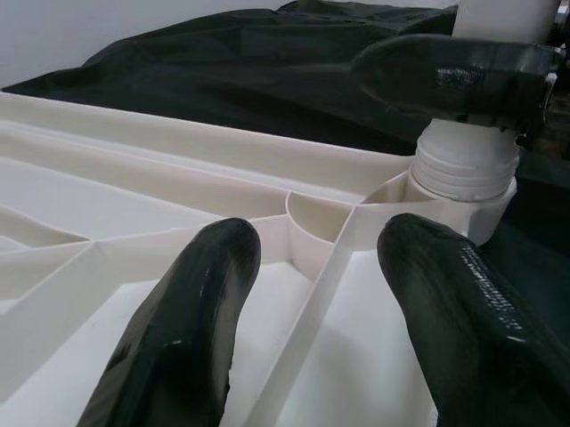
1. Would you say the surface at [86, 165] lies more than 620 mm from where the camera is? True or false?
False
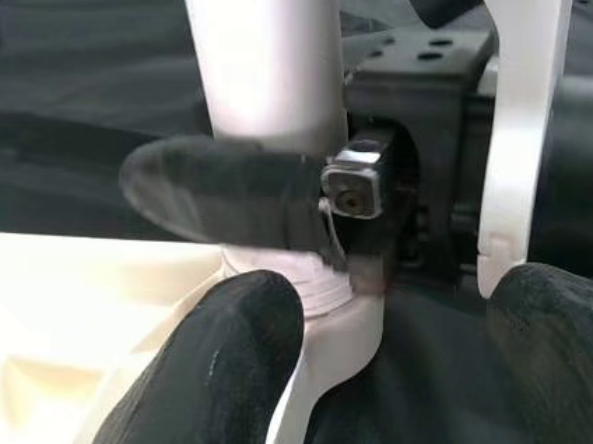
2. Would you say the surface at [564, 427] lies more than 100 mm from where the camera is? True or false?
False
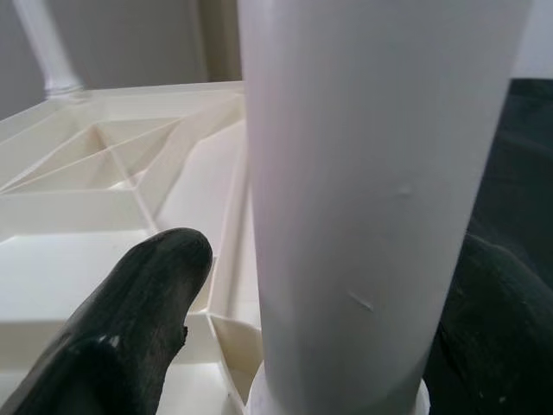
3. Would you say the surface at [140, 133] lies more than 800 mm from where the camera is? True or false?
False
